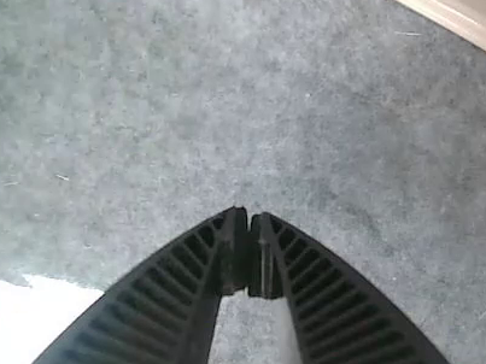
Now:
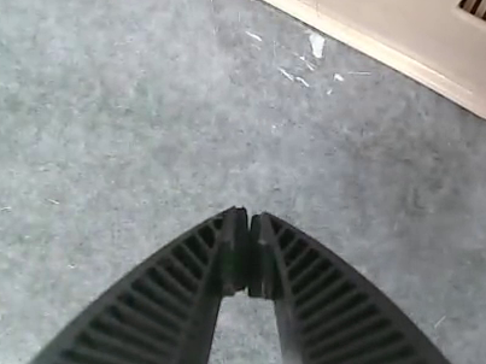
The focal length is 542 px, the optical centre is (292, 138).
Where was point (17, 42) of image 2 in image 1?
out of view
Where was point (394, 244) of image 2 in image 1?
[439, 228]
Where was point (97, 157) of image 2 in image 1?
[108, 128]
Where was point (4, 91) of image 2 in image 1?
[0, 51]
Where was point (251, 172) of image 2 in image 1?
[281, 148]
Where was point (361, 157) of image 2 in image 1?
[406, 132]
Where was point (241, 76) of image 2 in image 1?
[270, 36]
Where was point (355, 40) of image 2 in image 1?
out of view
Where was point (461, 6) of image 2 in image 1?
out of view
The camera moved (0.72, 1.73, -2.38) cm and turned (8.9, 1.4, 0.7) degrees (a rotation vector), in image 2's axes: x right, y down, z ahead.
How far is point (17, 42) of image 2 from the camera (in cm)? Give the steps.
Match in image 1: out of view, so can't triangulate
Depth by eye ≈ 19.8 cm
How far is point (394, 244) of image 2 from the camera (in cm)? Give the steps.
Match in image 1: (439, 228)
Lens distortion: small
Corrected for the turn = (439, 228) rotated by (-8.9, -1.4, -0.7) degrees = (432, 315)
Disparity in y = 315 - 244 = 71 px
Pixels from centre = 315 - 138 = 177 px
Depth = (focal length * move down - pixels from centre * move ahead) / disparity = (542 * 1.73 - 177 * (-2.38)) / 71 = (937.66 - (-421.26)) / 71 = 1358.92 / 71 = 19.1 cm
